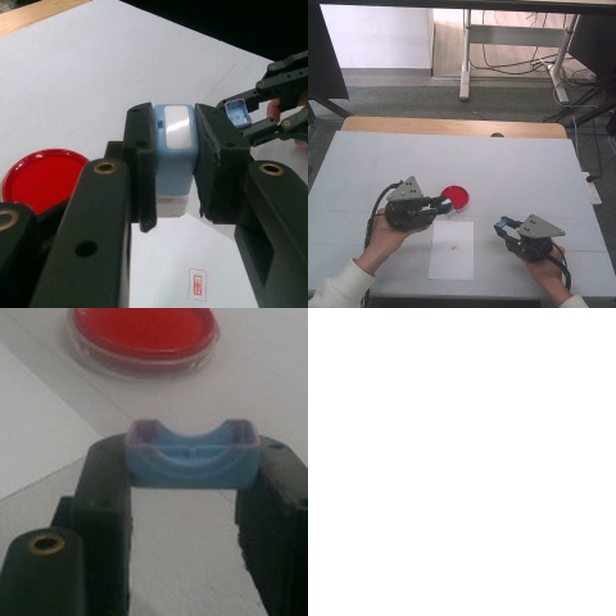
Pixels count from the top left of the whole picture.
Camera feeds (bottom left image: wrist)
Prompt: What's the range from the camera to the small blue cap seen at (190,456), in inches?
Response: 3.1 inches.

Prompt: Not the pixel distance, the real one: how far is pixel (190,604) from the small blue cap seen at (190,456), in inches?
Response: 3.2 inches.

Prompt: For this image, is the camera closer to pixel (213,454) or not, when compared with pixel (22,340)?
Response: Yes.

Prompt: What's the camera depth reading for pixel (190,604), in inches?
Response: 5.7 inches.

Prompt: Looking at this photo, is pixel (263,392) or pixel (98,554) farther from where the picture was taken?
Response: Pixel (263,392).

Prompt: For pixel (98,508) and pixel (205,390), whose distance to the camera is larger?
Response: Pixel (205,390).

